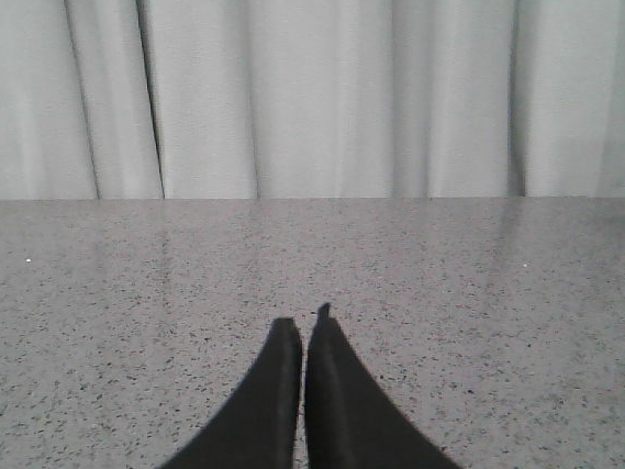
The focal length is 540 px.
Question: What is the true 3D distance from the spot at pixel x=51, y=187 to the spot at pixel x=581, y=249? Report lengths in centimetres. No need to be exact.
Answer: 55 cm

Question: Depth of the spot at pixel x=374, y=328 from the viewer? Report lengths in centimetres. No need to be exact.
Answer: 35 cm

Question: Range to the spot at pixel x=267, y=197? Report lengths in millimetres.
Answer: 643 mm

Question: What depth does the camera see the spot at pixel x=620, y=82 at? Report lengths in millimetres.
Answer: 576 mm

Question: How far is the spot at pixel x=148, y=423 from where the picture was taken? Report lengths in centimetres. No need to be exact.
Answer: 27 cm

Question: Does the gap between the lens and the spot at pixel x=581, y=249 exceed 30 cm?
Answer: Yes

